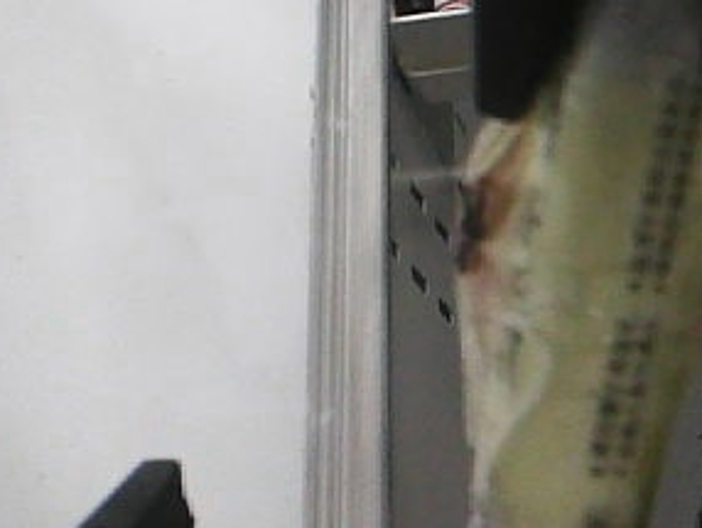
the surface at 281,340 camera depth:
269 mm
the surface at 111,470 / the surface at 182,153 distance:
71 mm
distance camera to the surface at 182,153:
270 mm
line length the surface at 50,435 to the surface at 281,340:
55 mm
the surface at 121,268 to the surface at 494,313 straight line:
157 mm
